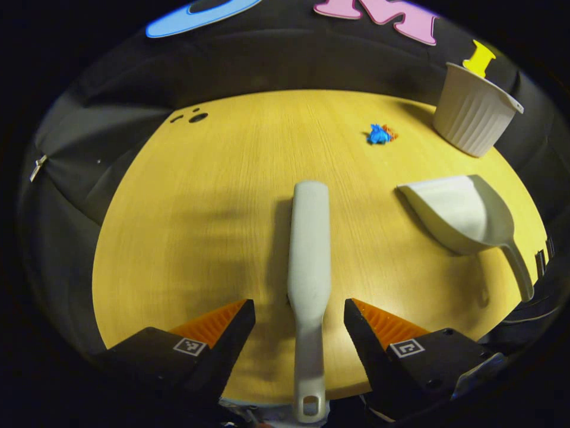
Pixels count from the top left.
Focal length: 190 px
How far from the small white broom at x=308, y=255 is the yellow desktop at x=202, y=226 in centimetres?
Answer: 14.8 centimeters.
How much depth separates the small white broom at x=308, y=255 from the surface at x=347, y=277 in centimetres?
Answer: 3.7 centimeters.
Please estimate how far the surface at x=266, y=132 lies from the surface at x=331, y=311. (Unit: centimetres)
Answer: 33.4 centimeters.
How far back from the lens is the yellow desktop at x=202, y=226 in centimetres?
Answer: 22.4 centimeters.
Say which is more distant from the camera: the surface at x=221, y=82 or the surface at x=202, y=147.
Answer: The surface at x=221, y=82.
